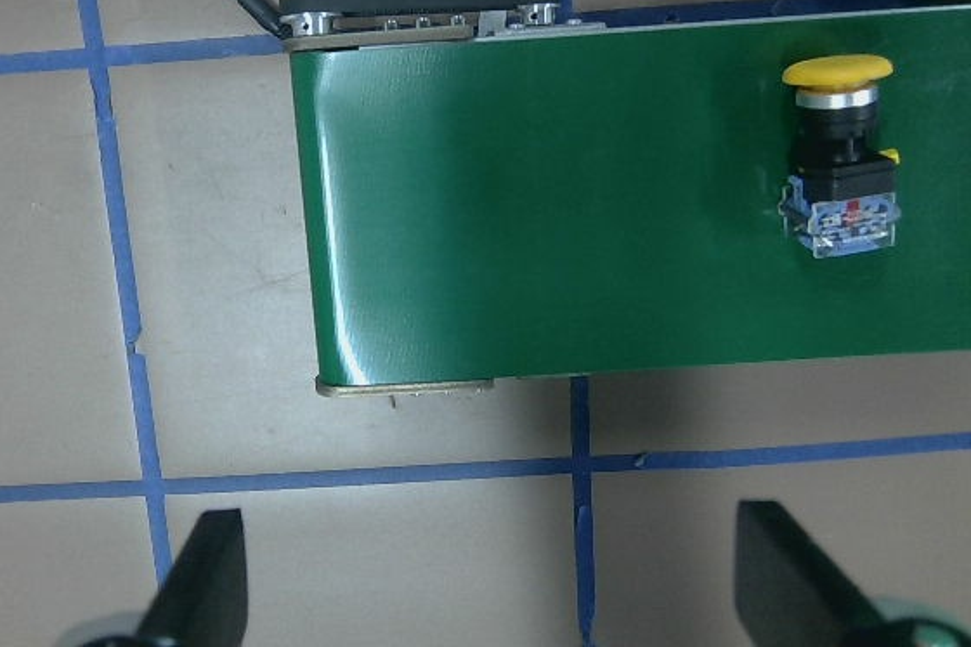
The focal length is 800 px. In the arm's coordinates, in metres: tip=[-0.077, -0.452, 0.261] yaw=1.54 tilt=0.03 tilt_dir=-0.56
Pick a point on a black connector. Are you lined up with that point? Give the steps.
Black connector: at (264, 13)
Spot straight below the gripper: (459, 300)
Offset right in the picture ≈ -0.093 m
Offset up in the picture ≈ 0.133 m
Picture right, in the arm's axes = (cos(yaw), sin(yaw)) = (cos(1.54), sin(1.54)) = (0.031, 1.000)
Picture up, in the arm's axes = (-sin(yaw), cos(yaw)) = (-1.000, 0.031)
Move = offset right × picture right + offset up × picture up = -0.093 × (0.031, 1.000) + 0.133 × (-1.000, 0.031) = (-0.136, -0.089) m
New position = tip + move = (-0.077, -0.452) + (-0.136, -0.089) = (-0.213, -0.541) m
Distance to move = √((-0.136)² + (-0.089)²) = 0.163 m
Lined up (within 0.02 m)? 0.163 ≥ 0.02, so no
